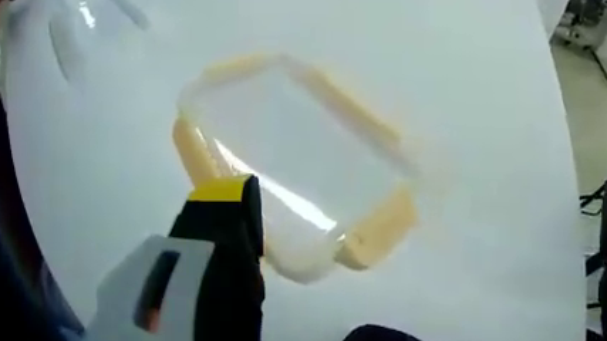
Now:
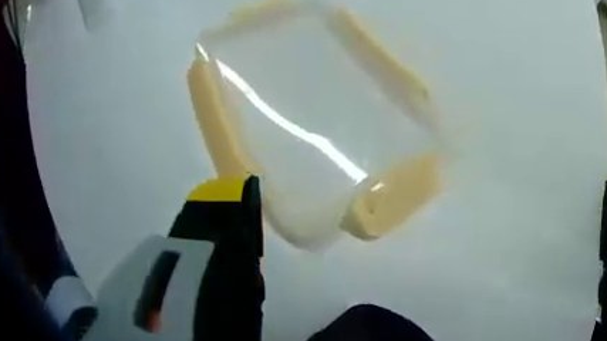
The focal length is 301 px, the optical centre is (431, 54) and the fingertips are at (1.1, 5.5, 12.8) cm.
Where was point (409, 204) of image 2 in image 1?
[394, 235]
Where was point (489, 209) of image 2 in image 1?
[468, 234]
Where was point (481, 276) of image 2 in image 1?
[469, 294]
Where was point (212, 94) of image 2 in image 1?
[199, 150]
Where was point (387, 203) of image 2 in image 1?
[374, 235]
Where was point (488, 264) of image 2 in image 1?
[475, 283]
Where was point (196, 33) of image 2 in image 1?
[175, 91]
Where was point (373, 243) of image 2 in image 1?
[364, 272]
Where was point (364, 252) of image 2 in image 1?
[357, 280]
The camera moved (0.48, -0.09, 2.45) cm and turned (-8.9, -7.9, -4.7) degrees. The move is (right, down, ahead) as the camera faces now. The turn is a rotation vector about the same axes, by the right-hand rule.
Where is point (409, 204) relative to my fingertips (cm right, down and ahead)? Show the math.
Same point in image 1: (394, 235)
Lens distortion: too large to triangulate
Depth: about 17.0 cm
Right of the camera: about -1.4 cm
Down from the camera: about 9.4 cm
From the fingertips = (right, down, depth) - fingertips = (-1.4, 9.4, 17.0) - (1.1, 5.5, 12.8) = (-2.5, 3.9, 4.2) cm
Would closing now pinch that exact spot? no
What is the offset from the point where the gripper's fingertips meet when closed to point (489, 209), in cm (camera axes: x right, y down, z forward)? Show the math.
Same point in image 1: (468, 234)
Lens distortion: too large to triangulate
Depth: about 18.3 cm
Right of the camera: about 3.9 cm
Down from the camera: about 10.6 cm
From the fingertips = (right, down, depth) - fingertips = (3.9, 10.6, 18.3) - (1.1, 5.5, 12.8) = (2.8, 5.1, 5.5) cm
Would closing now pinch that exact spot? no
